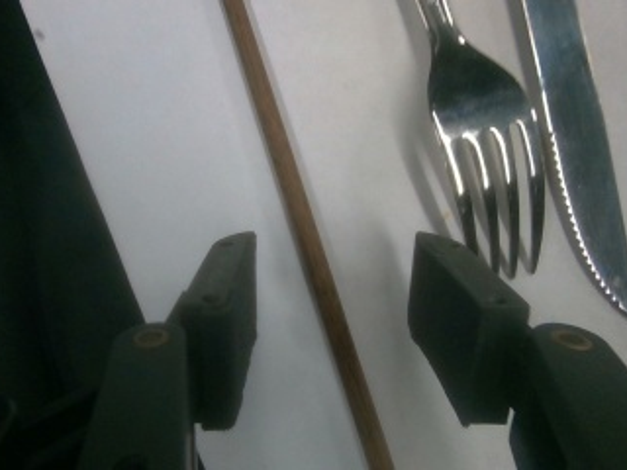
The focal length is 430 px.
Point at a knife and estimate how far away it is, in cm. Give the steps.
Position in the image: (571, 120)
Opposite edges: (554, 164), (607, 151)
Size in pixels = sqrt((607 - 554)^2 + (164 - 151)^2) = 55 px
True size: about 1.5 cm
Distance from the camera = focal length * true size / size in pixels = 430 * 1.5 / 55 = 11.7 cm
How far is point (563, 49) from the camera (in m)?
0.115
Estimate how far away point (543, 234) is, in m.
0.119
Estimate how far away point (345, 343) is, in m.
0.123
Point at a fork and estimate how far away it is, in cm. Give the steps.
Position in the image: (481, 110)
Opposite edges: (441, 145), (536, 120)
Size in pixels = sqrt((536 - 441)^2 + (145 - 120)^2) = 98 px
True size: about 2.4 cm
Distance from the camera = focal length * true size / size in pixels = 430 * 2.4 / 98 = 10.5 cm
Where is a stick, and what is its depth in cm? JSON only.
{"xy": [314, 259], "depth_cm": 12.3}
